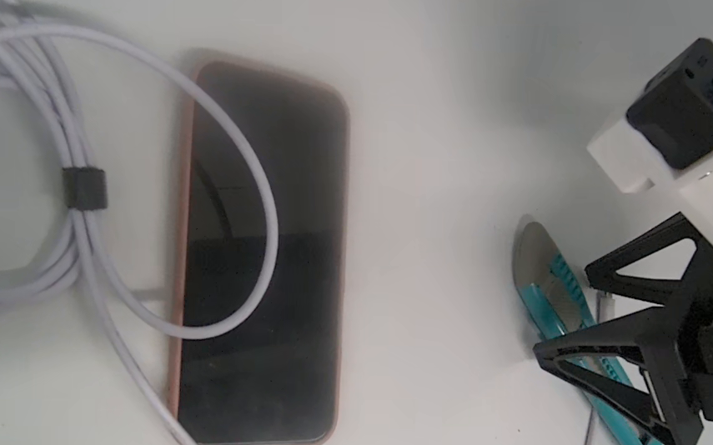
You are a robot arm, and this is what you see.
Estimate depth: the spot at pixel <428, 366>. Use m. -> 0.280
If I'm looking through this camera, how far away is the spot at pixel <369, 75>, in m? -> 0.287
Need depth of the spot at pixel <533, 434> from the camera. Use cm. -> 31.2
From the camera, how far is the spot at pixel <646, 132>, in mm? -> 241
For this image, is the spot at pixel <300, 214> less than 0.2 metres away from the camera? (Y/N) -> N.
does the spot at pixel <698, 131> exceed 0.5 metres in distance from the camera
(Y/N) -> N.
